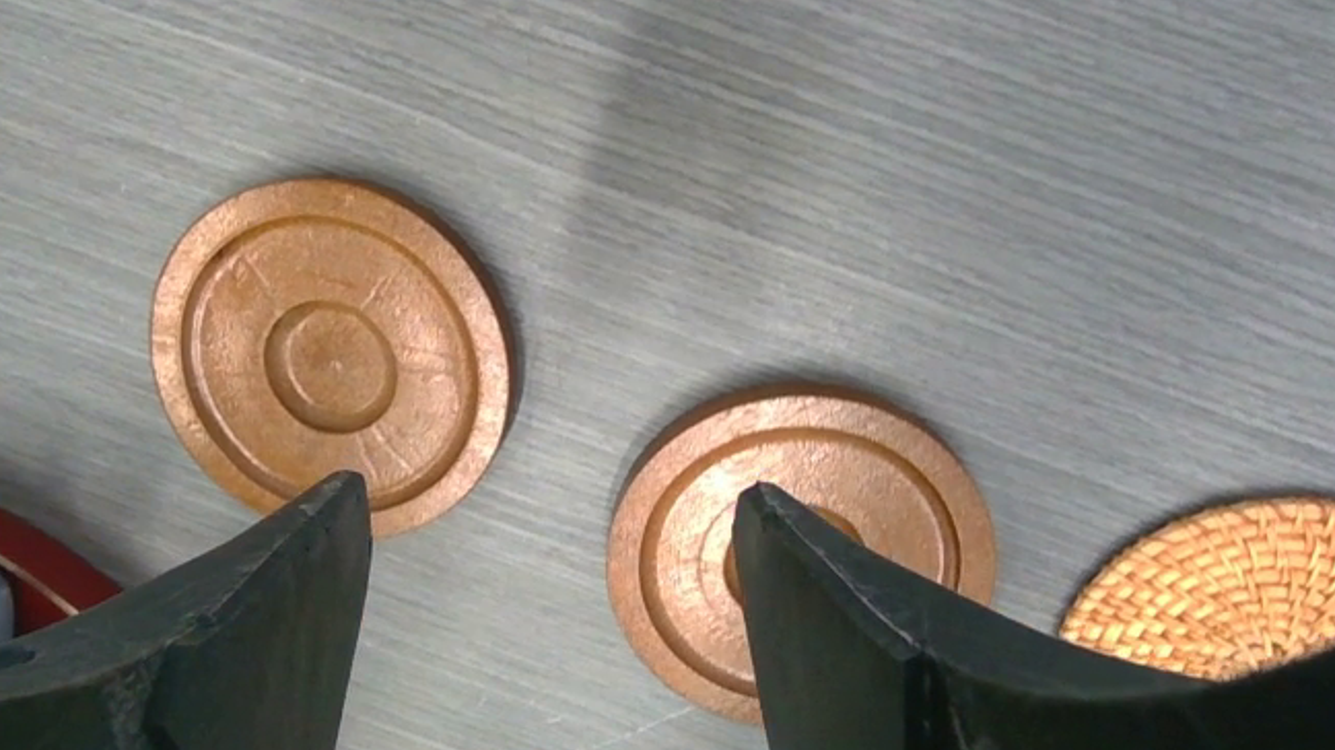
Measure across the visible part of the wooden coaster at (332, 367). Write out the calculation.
Actual size ~ 10.7 cm
Opposite edges: (153, 315), (509, 387)
Size in pixels = sqrt((509 - 153)**2 + (387 - 315)**2) = 363 px
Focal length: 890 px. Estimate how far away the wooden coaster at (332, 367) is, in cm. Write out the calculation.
Depth = focal length * actual size / size in pixels = 890 * 10.7 / 363 = 26.2 cm
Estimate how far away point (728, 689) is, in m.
0.274
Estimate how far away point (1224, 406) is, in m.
0.234
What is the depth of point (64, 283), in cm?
27.2
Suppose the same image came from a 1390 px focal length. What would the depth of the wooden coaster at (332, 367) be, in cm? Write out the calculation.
Depth = focal length * actual size / size in pixels = 1390 * 10.7 / 363 = 41.0 cm
